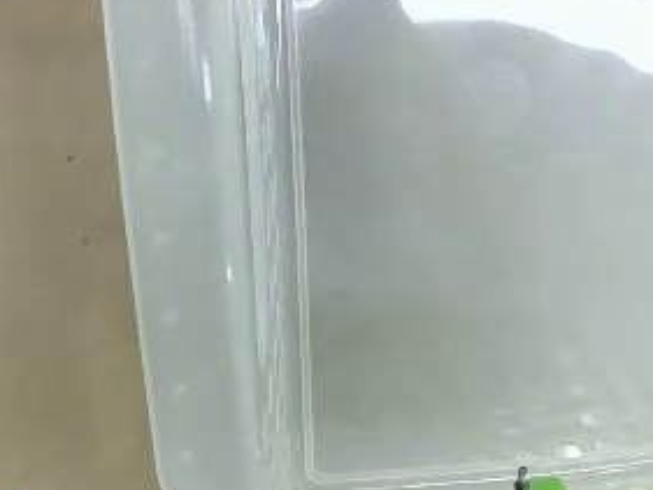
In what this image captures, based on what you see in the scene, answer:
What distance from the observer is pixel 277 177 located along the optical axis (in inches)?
6.69

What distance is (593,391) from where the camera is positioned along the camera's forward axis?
198 mm

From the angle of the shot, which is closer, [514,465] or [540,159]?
[540,159]

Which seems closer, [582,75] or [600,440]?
[582,75]

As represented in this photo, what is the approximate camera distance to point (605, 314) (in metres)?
0.191

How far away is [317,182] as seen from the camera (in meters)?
0.174

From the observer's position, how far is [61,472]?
0.196 meters

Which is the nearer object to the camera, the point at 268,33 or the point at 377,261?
the point at 268,33

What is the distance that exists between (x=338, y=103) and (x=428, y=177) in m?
0.025

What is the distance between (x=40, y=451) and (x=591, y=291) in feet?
0.449

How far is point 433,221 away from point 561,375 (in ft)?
0.170

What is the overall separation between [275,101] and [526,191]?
0.057 meters

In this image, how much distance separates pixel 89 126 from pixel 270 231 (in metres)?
0.043

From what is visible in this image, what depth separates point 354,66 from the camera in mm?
166

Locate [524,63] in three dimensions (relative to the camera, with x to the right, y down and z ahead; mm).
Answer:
(41, -37, 169)

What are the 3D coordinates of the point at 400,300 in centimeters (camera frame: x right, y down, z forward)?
(1.7, 1.2, 18.5)

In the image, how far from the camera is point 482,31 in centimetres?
16.6

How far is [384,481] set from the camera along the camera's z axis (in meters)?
0.201

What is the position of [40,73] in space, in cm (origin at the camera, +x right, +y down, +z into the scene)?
(-5.8, -3.5, 16.2)

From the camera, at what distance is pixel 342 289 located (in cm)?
18.3

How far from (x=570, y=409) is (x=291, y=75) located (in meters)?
0.105
